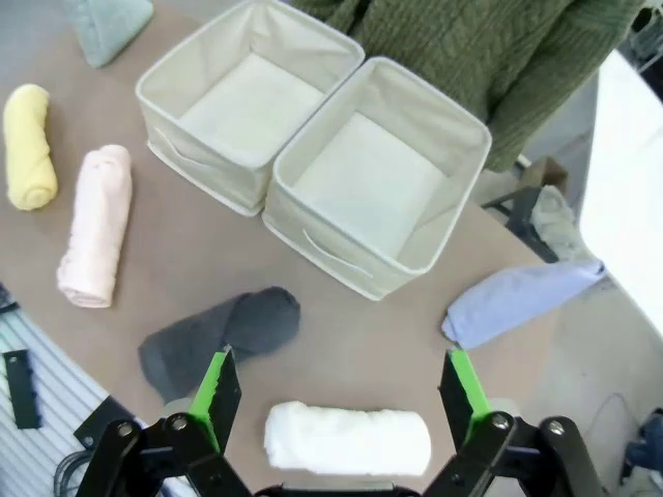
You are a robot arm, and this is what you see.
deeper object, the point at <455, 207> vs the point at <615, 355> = point at <615, 355>
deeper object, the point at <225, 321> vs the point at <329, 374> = point at <329, 374>
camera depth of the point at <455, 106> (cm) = 51.4
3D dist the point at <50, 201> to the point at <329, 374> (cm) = 51.0
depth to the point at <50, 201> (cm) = 47.2
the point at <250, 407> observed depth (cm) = 47.3
